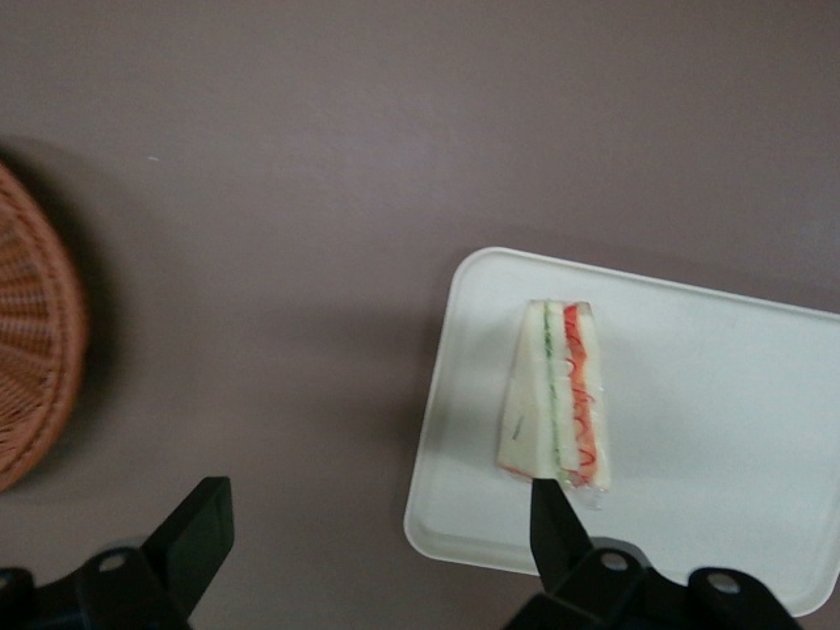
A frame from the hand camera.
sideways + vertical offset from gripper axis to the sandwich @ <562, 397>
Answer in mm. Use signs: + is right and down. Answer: 112, 34
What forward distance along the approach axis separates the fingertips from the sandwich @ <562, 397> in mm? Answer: 194
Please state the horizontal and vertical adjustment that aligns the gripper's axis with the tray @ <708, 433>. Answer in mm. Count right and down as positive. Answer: 249, 82
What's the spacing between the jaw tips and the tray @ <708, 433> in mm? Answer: 358
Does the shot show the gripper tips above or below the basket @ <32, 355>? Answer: below
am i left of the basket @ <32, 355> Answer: no
